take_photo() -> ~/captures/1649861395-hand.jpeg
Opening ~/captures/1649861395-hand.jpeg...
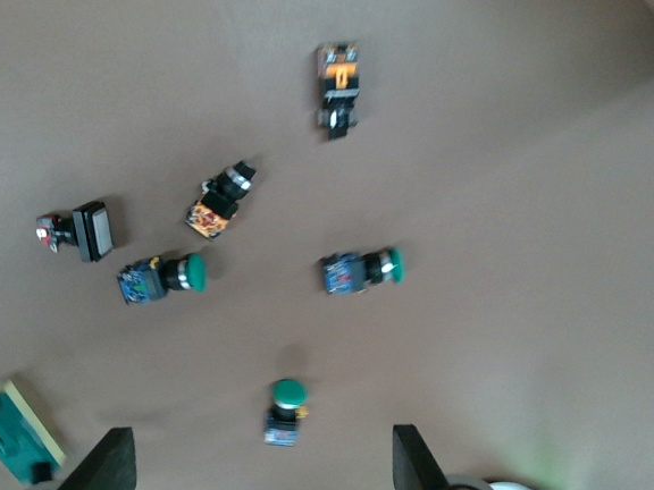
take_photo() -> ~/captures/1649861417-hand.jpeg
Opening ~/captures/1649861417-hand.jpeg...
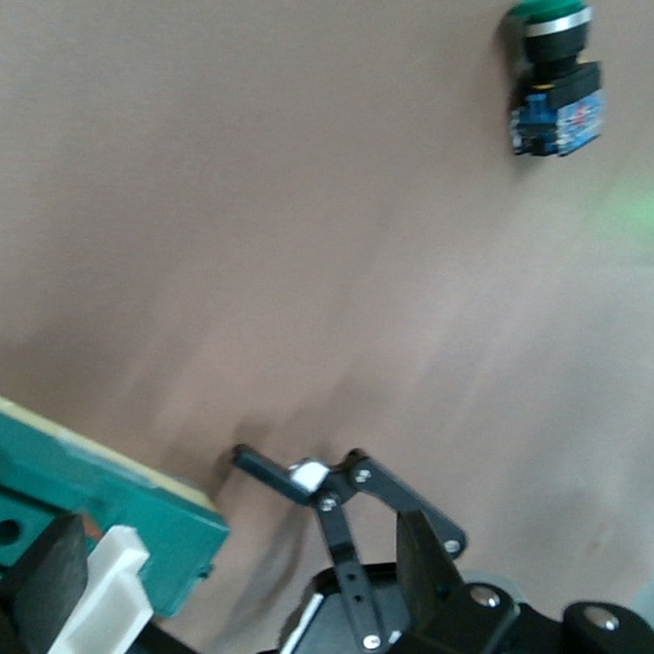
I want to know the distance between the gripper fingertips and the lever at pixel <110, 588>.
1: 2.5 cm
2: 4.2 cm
2

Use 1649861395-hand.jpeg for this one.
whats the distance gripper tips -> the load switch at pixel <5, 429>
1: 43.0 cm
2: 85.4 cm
1

